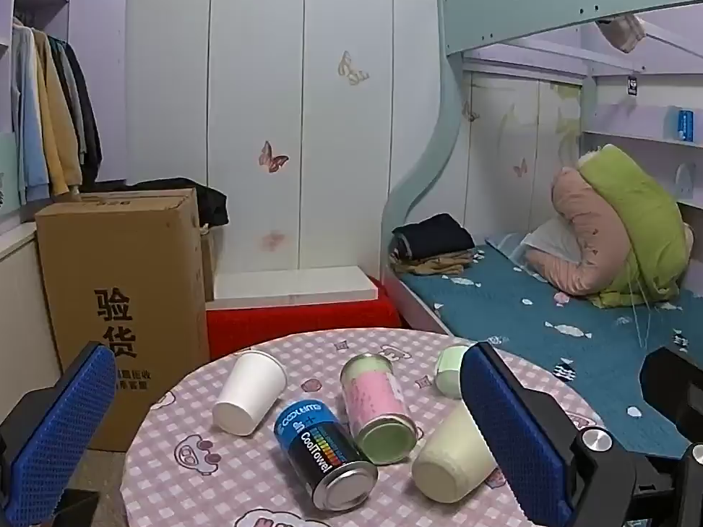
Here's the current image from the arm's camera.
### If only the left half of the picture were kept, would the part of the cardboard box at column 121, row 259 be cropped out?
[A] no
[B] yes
[A]

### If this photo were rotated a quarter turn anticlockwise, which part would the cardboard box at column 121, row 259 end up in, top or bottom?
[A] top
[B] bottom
[B]

